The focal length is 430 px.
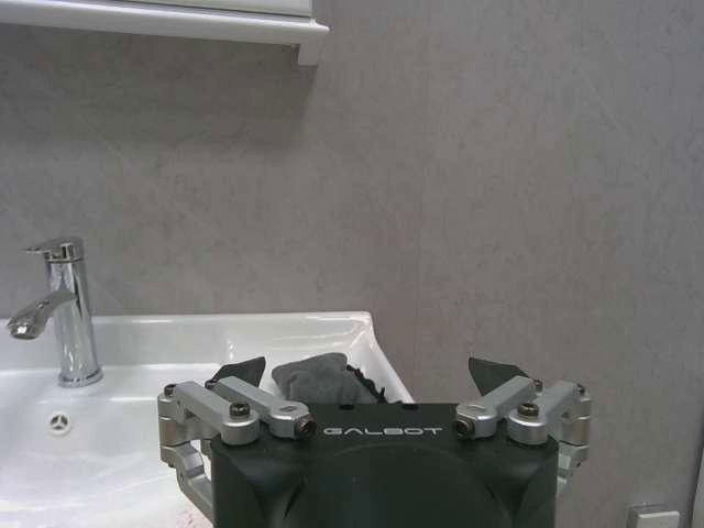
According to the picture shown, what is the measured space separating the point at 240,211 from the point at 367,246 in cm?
19.6

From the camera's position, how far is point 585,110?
66.7 centimetres

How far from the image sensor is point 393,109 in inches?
24.53

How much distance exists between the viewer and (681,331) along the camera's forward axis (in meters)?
0.765

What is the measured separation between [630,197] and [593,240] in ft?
0.309

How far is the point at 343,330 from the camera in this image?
63.8cm

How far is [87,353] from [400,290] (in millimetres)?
444

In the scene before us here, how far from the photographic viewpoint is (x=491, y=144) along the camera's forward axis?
65.4 cm

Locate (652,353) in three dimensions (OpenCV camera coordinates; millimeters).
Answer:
(556, 156, 765)

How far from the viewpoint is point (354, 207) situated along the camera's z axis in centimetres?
64.0

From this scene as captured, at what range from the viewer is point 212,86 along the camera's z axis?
58.0cm

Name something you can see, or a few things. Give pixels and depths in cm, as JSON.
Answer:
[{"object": "towel", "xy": [317, 375], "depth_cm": 49.3}]

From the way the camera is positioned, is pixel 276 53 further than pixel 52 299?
Yes

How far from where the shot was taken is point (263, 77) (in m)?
0.588

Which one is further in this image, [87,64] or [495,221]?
[495,221]

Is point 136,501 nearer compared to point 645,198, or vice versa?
point 136,501

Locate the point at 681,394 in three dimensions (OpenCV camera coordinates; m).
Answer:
(0.626, 0.237, 0.789)

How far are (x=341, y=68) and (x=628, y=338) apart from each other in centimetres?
66.9
